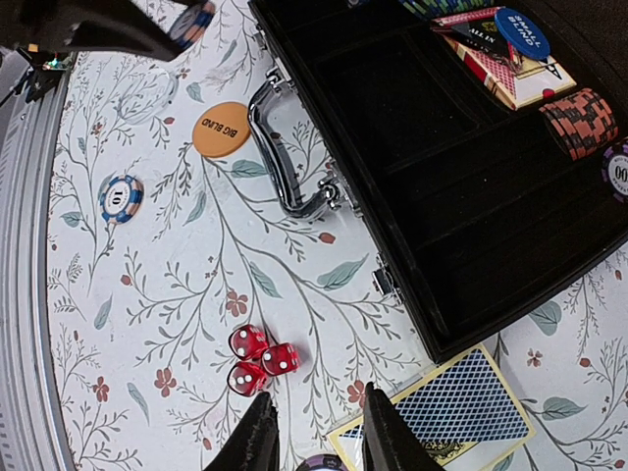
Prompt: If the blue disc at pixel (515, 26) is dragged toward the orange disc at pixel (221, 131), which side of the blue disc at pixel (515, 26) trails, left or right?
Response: Right

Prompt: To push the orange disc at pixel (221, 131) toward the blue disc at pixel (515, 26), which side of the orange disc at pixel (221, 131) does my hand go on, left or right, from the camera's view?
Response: Left

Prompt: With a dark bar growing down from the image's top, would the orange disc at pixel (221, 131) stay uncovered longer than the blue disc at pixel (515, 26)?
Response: Yes

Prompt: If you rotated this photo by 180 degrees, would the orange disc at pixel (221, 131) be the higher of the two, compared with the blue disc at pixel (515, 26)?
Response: Yes

